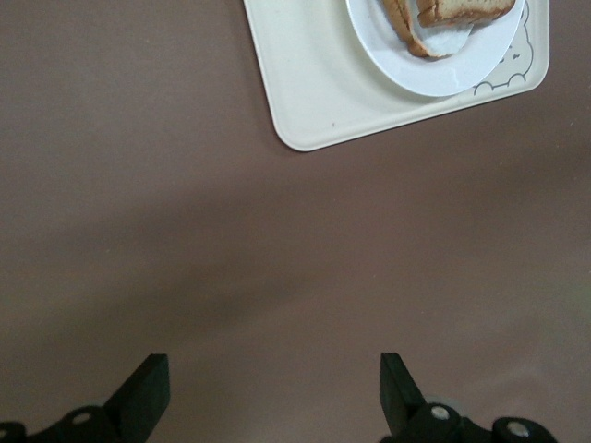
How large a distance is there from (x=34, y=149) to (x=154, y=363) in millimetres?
250

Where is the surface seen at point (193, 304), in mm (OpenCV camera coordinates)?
(-107, 80, 365)

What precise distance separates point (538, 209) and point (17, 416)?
0.668 meters

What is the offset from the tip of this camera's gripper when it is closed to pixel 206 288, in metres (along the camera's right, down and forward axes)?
(-0.084, 0.002, 0.202)

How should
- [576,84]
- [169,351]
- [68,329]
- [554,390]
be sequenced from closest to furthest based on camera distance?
[68,329]
[169,351]
[576,84]
[554,390]

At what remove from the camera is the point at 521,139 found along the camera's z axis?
1.569 ft

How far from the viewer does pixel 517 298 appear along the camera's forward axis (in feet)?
1.775

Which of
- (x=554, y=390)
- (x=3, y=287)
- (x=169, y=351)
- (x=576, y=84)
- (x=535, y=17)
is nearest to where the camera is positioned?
(x=3, y=287)

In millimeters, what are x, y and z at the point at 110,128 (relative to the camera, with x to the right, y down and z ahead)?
(-163, -84, 307)

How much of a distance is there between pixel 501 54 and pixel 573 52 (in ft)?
0.484

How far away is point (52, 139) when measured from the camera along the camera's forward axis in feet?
0.965

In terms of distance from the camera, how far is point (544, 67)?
18.21 inches

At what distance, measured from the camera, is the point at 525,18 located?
1.448ft

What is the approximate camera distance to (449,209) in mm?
454

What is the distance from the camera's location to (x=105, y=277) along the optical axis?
33.0cm

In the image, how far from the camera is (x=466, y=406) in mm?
550

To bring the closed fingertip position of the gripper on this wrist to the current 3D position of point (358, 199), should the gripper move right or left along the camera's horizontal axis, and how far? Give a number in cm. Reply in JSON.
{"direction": "right", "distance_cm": 7.9}

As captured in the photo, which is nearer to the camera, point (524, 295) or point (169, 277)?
point (169, 277)

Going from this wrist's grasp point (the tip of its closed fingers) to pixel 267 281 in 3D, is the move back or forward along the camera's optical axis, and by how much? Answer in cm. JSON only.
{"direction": "forward", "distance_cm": 22.5}

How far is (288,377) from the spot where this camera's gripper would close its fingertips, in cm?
28.5

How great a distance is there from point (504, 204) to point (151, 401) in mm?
500

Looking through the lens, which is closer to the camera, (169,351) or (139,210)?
(139,210)

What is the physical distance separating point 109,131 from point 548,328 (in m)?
0.687

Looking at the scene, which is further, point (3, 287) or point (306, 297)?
point (306, 297)

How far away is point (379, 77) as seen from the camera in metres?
0.388

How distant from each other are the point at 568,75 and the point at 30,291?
683mm

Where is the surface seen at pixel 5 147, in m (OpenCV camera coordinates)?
(-0.235, -0.063, 0.284)
